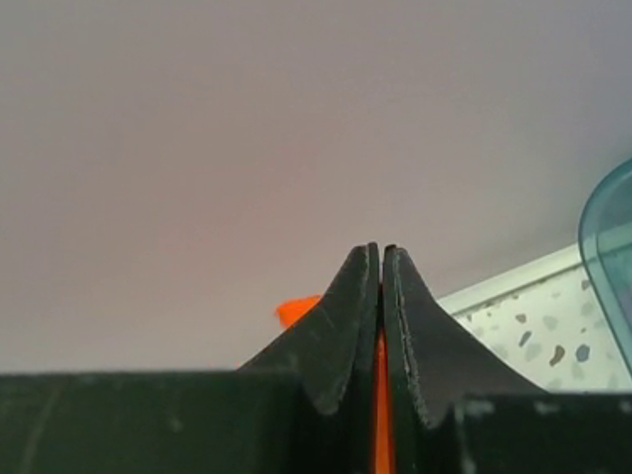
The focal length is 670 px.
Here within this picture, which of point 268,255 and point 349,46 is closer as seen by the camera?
point 349,46

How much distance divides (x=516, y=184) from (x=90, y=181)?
32.6cm

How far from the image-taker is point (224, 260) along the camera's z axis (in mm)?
569

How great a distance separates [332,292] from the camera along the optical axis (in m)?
0.114

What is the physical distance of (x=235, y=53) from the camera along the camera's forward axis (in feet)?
1.276

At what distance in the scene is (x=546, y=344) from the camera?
590 millimetres

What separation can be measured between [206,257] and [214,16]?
24.1 centimetres

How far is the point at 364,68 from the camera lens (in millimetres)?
411

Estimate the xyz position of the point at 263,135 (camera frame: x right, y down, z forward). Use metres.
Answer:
(-0.035, -0.069, 0.450)

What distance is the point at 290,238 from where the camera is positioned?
55.5 cm

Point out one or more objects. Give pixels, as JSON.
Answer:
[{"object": "orange shirt", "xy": [378, 444]}]

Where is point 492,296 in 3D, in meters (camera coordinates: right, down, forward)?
(0.172, 0.057, 0.638)

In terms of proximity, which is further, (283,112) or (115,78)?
(283,112)

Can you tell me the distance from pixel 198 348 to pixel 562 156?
1.320 ft

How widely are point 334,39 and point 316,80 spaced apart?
1.30 inches

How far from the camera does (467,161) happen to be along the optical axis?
0.501 meters

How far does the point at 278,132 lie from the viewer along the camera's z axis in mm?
449

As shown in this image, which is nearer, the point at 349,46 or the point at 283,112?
the point at 349,46
